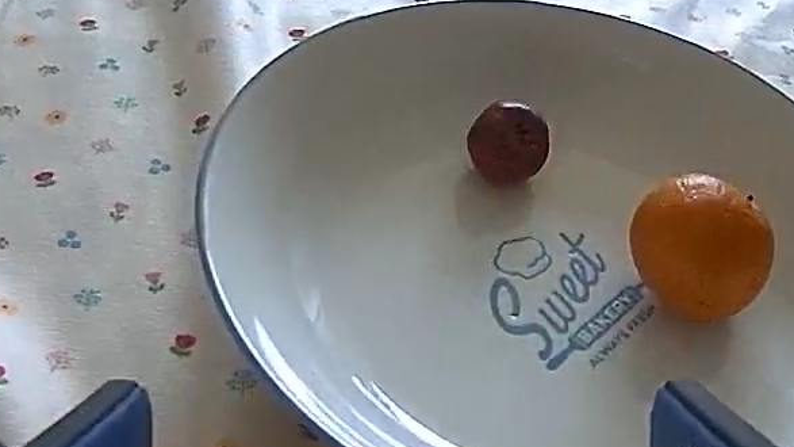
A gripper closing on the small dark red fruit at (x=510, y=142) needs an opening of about 1.0 inches.
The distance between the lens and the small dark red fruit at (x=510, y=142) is 12.5 inches.
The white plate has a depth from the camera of 11.1 inches.
